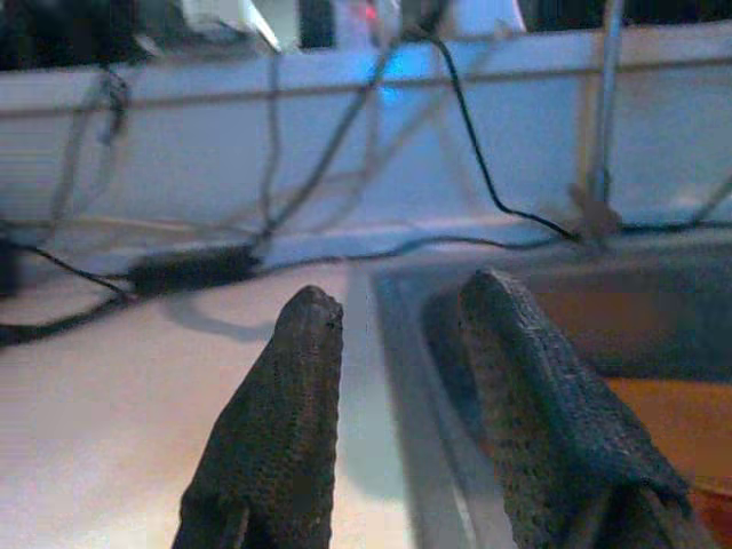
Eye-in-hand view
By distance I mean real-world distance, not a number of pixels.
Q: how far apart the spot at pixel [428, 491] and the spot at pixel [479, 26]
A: The vector from the spot at pixel [428, 491] to the spot at pixel [479, 26] has a length of 17.2 inches.
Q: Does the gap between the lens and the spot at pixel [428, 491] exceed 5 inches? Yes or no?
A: Yes.
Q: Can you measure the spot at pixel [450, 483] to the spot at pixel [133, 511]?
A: The actual distance between the spot at pixel [450, 483] and the spot at pixel [133, 511] is close to 5.8 inches.
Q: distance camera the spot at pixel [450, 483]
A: The estimated depth of the spot at pixel [450, 483] from the camera is 8.3 inches.
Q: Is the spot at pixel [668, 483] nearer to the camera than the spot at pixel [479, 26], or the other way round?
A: Between the spot at pixel [479, 26] and the spot at pixel [668, 483], the one more in the foreground is the spot at pixel [668, 483].
